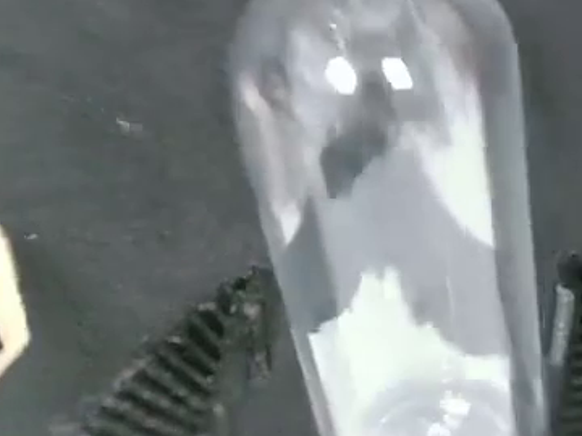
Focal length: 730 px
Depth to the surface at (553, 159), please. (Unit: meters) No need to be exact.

0.13

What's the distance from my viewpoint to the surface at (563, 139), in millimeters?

128

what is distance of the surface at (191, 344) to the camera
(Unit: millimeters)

112

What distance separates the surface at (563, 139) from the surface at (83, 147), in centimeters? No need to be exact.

9

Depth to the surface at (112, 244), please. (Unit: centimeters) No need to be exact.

16

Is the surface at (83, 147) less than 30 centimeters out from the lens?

yes

